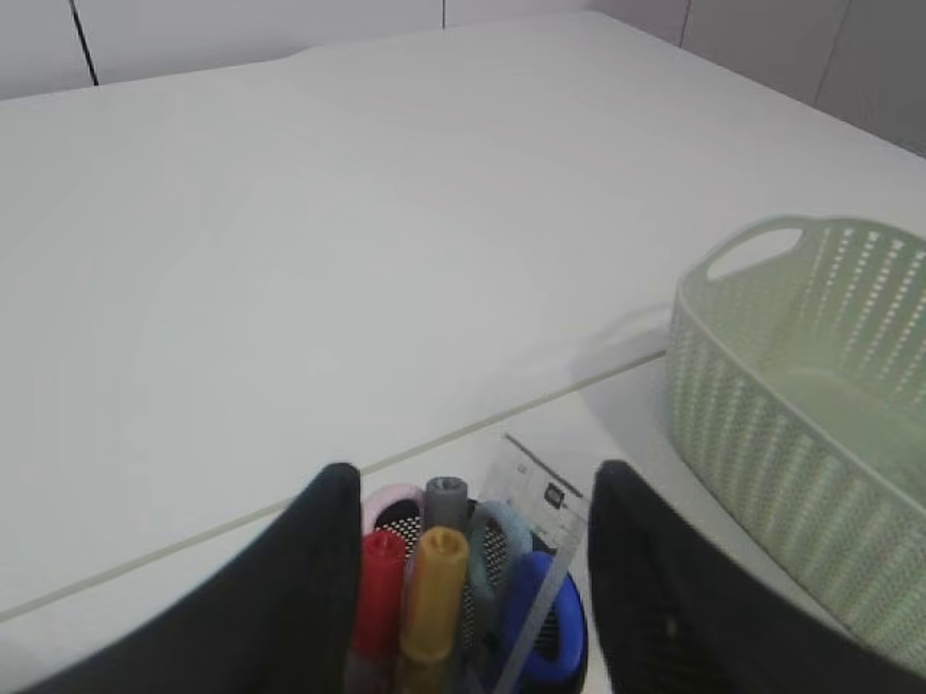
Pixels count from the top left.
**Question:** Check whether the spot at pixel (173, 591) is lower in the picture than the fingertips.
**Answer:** yes

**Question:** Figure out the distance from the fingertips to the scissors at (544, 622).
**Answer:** 7.6 cm

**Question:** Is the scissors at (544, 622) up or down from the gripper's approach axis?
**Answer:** down

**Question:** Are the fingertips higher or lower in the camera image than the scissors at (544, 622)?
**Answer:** higher

